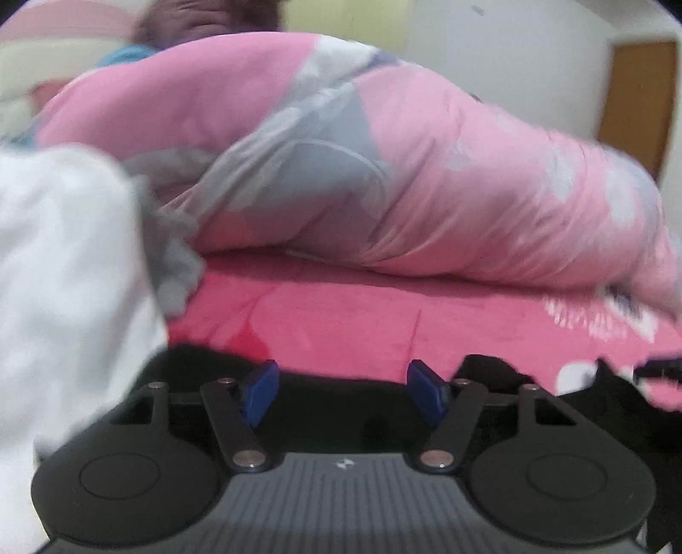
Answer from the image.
Question: how far apart the point at x=325, y=389 and the point at x=230, y=76
In millimetres, please. No need to be exact. Digits only.
Answer: 262

Question: The point at x=400, y=422 and the point at x=349, y=93: distance, in millimetres? No need to be exact. Digits only.
Answer: 263

Question: Could you work out the distance between the point at x=124, y=162 and the point at x=152, y=255, in millimetres? No need to be exact. Digits only.
Answer: 106

Question: distance from camera to the point at x=353, y=396, in millimetres? No need to be exact. Digits only.
Answer: 193

Question: Which is closer to the camera if you compare the point at x=152, y=255 and the point at x=349, y=93?
Answer: point at x=152, y=255

Question: Is the point at x=230, y=76 set back farther from the camera than the point at x=400, y=422?
Answer: Yep

Question: Work out how far the point at x=325, y=389 is from the camera's viewpoint. In millimetres, please. No need to be exact. Digits only.
Answer: 197

Question: In this picture, how far from the camera is the point at x=124, y=162, in millimetres? No need to be exact. Digits only.
Answer: 213

